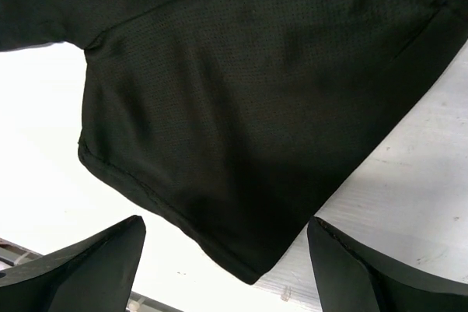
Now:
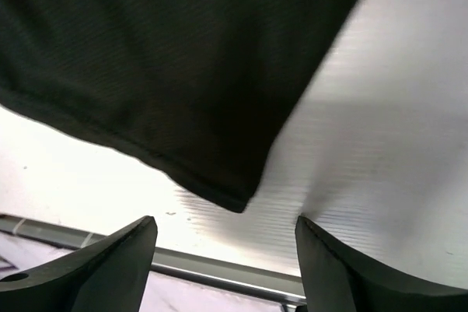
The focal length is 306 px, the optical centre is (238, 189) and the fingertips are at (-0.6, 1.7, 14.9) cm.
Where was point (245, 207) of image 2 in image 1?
[258, 280]
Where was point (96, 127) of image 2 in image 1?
[156, 200]
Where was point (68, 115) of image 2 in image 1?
[138, 187]
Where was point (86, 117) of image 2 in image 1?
[152, 190]
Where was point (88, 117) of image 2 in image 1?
[153, 191]
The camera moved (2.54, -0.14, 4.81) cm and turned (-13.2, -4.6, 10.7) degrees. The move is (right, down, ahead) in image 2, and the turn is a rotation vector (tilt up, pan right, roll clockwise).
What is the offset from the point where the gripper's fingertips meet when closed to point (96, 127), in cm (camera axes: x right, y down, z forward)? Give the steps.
In image 1: (156, 200)
Lens distortion: small
With the camera's turn undone = (156, 200) rotated by (13.2, 4.6, -10.7) degrees = (178, 142)
Parallax in x = 178 - 96 = 82 px
Pixels from centre = 178 - 238 = -60 px
Depth = (focal length × move right - pixels from centre × move ahead) / parallax = (306 × 2.54 - (-60) × 4.81) / 82 = (777.24 - (-288.6)) / 82 = 1065.84 / 82 = 13.0 cm
Right of the camera = (x - centre x) × depth / focal length = (96 - 238) × 13.0 / 306 = -6.0 cm
Down from the camera = (y - centre y) × depth / focal length = (127 - 189) × 13.0 / 306 = -2.6 cm
Offset = (right, down, depth) - fingertips = (-6.0, -2.6, 13.0) - (-0.6, 1.7, 14.9) = (-5.4, -4.3, -1.9) cm
Between the fingers? no
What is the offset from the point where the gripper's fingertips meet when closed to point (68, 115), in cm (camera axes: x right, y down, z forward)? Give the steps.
In image 1: (138, 187)
Lens distortion: small
With the camera's turn undone = (138, 187) rotated by (13.2, 4.6, -10.7) degrees = (157, 133)
Parallax in x = 157 - 68 = 89 px
Pixels from centre = 157 - 238 = -81 px
Depth = (focal length × move right - pixels from centre × move ahead) / parallax = (306 × 2.54 - (-81) × 4.81) / 89 = (777.24 - (-389.61)) / 89 = 1166.85 / 89 = 13.1 cm
Right of the camera = (x - centre x) × depth / focal length = (68 - 238) × 13.1 / 306 = -7.3 cm
Down from the camera = (y - centre y) × depth / focal length = (115 - 189) × 13.1 / 306 = -3.2 cm
Offset = (right, down, depth) - fingertips = (-7.3, -3.2, 13.1) - (-0.6, 1.7, 14.9) = (-6.7, -4.9, -1.8) cm
Between the fingers? no
